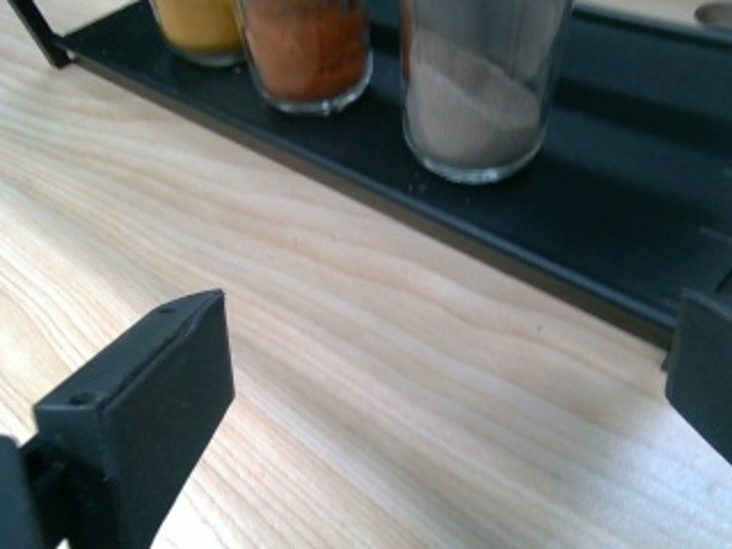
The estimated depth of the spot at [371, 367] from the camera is 17.3 cm.
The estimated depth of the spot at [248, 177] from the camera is 24.4 cm.
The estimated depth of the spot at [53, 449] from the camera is 6.1 cm.
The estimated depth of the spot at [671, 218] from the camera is 18.2 cm.
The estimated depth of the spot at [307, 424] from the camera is 16.3 cm.
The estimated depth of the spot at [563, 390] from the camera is 16.0 cm.
